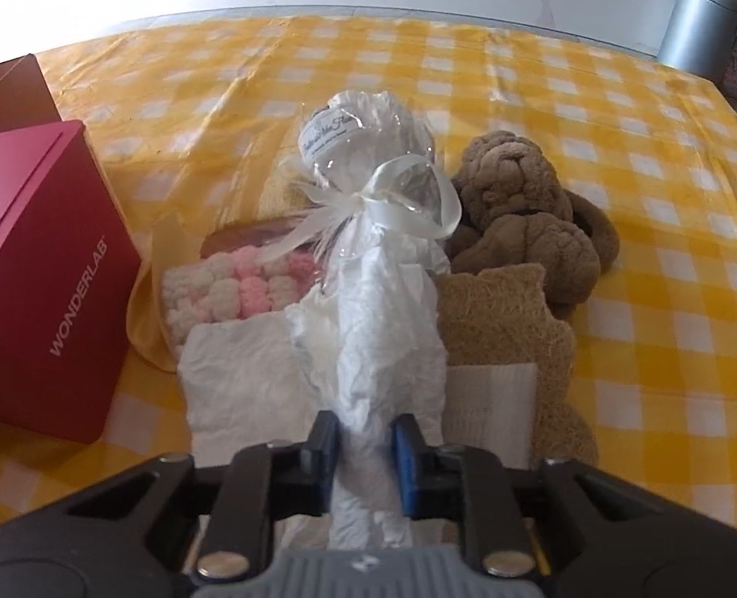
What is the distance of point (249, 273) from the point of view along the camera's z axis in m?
0.226

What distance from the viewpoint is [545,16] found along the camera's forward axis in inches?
51.96

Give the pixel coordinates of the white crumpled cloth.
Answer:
(380,326)

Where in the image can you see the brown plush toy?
[530, 215]

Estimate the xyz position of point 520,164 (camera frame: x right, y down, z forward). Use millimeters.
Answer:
(83, -74, 250)

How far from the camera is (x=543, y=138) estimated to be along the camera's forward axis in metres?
0.330

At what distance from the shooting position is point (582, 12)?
1.277 meters

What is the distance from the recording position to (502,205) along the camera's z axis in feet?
0.818

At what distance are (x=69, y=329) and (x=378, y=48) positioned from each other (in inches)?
14.14

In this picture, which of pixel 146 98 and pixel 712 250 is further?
pixel 146 98

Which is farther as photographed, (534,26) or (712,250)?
(534,26)

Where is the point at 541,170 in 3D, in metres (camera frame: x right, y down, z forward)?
(0.094, -0.071, 0.247)

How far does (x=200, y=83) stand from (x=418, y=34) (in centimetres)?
21.7

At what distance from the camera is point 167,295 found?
222mm

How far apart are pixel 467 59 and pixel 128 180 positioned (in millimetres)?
307

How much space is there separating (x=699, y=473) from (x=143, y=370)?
0.992 feet

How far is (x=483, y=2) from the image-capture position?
4.356 feet

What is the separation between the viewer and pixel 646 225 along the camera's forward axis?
0.930ft

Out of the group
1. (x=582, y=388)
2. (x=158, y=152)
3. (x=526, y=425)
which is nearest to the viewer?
(x=526, y=425)
